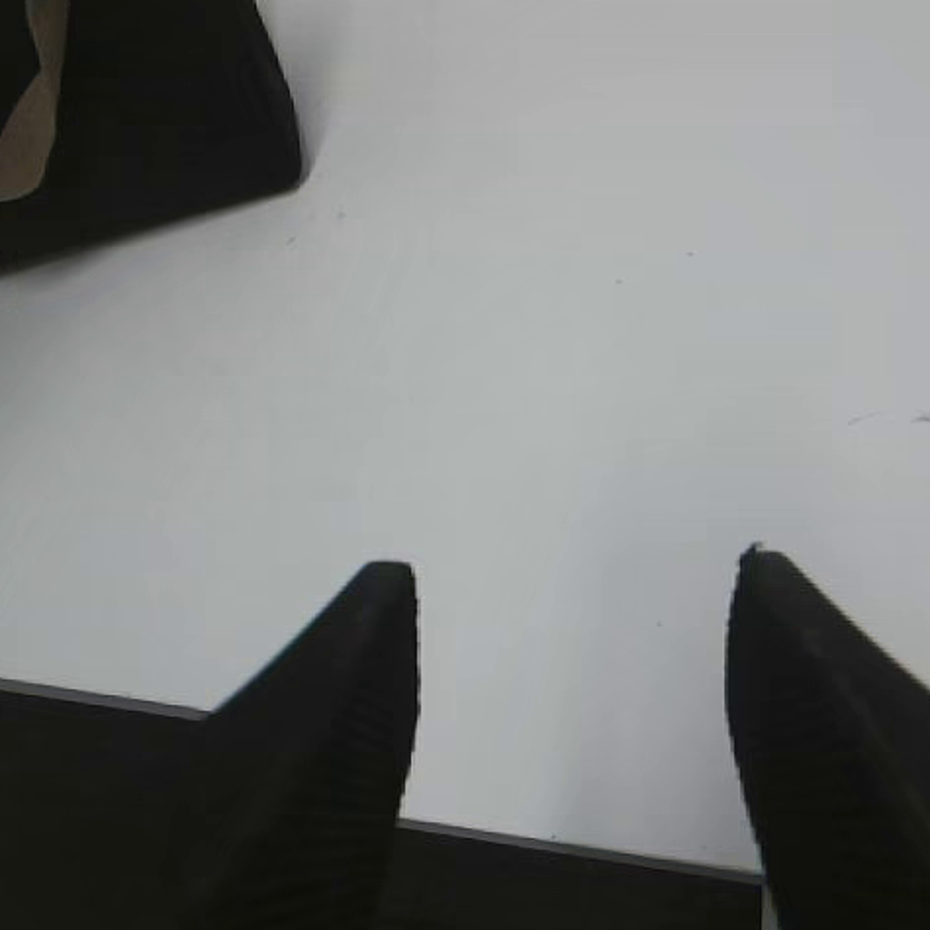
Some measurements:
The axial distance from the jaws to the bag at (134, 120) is 33.5 cm.
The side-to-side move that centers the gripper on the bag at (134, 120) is 18.1 cm left.
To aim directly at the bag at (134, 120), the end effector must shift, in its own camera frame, up.
